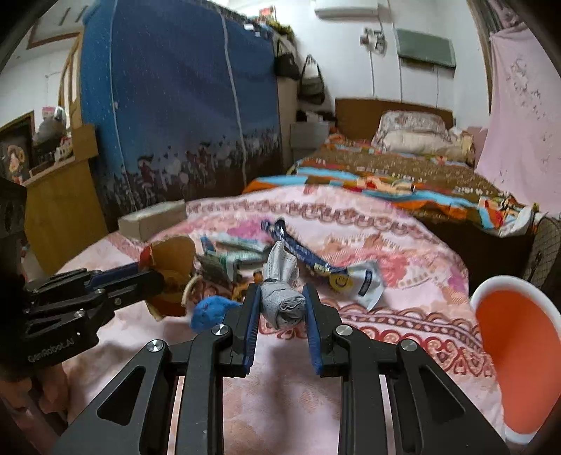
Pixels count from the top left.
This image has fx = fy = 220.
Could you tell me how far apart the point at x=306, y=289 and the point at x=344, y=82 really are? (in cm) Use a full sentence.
distance from the point at x=306, y=289 to the point at x=344, y=82 is roughly 273.6 cm
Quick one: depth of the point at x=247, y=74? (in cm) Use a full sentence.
From the lens, the point at x=247, y=74 is about 120.0 cm away.
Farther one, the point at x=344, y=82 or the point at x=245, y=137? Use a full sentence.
Comparing the point at x=245, y=137 and the point at x=344, y=82, the more distant object is the point at x=344, y=82.
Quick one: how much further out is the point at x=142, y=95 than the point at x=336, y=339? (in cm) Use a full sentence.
The point at x=142, y=95 is more remote from the camera than the point at x=336, y=339 by 55.2 cm.
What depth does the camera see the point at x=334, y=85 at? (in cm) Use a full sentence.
Relative to the camera, the point at x=334, y=85 sits at a depth of 207.1 cm.
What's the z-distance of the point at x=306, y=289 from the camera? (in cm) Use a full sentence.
From where the picture was taken, the point at x=306, y=289 is about 11.2 cm away.
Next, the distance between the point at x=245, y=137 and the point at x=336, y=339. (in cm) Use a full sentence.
The straight-line distance between the point at x=245, y=137 and the point at x=336, y=339 is 144.3 cm.
